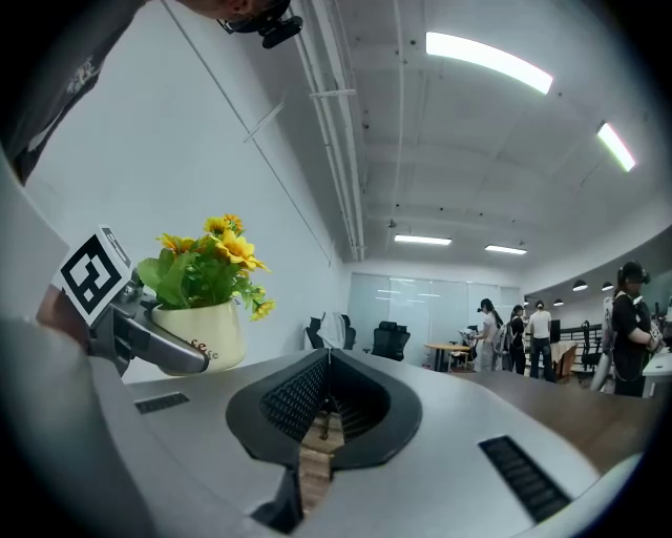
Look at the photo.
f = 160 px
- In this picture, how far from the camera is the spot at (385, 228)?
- 3.90 meters
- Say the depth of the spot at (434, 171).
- 2.22 meters
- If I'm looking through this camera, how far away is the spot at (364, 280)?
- 3.94 meters
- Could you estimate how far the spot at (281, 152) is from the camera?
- 1.17 meters
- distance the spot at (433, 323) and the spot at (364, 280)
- 1.98 meters
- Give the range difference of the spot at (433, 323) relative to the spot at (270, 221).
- 2.15 meters
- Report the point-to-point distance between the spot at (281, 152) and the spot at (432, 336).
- 4.32 meters
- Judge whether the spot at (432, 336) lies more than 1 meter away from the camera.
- yes
